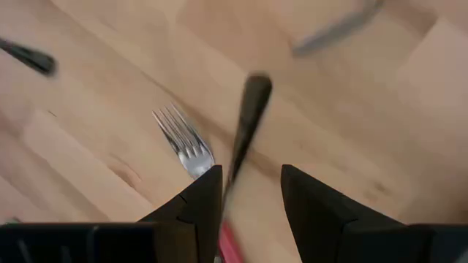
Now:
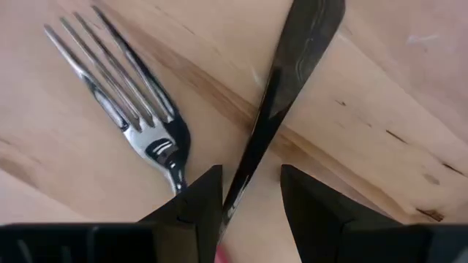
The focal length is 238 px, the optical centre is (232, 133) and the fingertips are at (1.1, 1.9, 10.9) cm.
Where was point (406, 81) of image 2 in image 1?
[337, 131]
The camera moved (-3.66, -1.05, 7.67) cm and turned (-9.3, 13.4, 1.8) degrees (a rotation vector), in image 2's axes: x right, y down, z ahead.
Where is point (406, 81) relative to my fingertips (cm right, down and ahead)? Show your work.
In image 1: (337, 131)
Lens distortion: small
Without the rotation = (337, 131) rotated by (9.3, -13.4, -1.8) degrees = (276, 91)
Shift in x = 276 - 406 = -130 px
Pixels from centre = 276 - 232 = 44 px
Depth = (focal length * move right - pixels from centre * move ahead) / shift = (238 * (-3.66) - 44 * 7.67) / (-130) = (-871.08 - 337.48) / (-130) = -1208.56 / (-130) = 9.3 cm
Right of the camera = (x - centre x) * depth / focal length = (406 - 232) * 9.3 / 238 = 6.8 cm
Down from the camera = (y - centre y) * depth / focal length = (81 - 133) * 9.3 / 238 = -2.0 cm
Offset = (right, down, depth) - fingertips = (6.8, -2.0, 9.3) - (1.1, 1.9, 10.9) = (5.7, -3.9, -1.6) cm
Between the fingers? no
